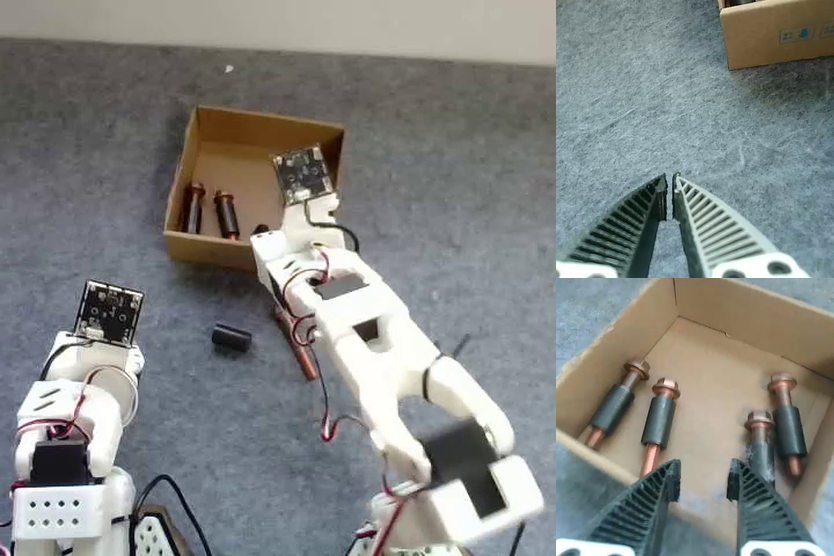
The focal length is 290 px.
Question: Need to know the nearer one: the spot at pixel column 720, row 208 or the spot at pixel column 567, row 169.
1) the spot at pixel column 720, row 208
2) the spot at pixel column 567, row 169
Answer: 1

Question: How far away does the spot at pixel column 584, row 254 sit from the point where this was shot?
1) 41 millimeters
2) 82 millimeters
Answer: 2

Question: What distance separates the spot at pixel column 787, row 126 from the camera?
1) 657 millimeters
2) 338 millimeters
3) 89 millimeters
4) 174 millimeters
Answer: 4

